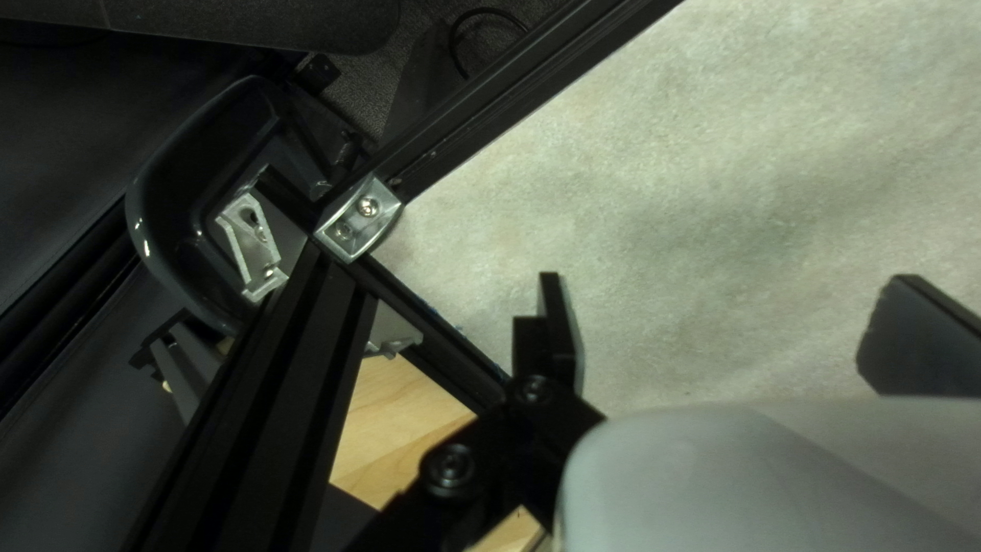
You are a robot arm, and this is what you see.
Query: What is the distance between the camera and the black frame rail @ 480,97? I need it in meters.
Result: 0.206 meters
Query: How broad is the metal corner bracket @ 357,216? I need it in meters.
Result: 0.020 meters
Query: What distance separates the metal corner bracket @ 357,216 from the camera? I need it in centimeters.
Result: 22.6 centimeters
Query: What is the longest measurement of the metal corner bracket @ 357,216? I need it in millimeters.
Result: 35 millimeters
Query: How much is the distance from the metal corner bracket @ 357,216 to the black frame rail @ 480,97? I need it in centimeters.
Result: 7.0 centimeters
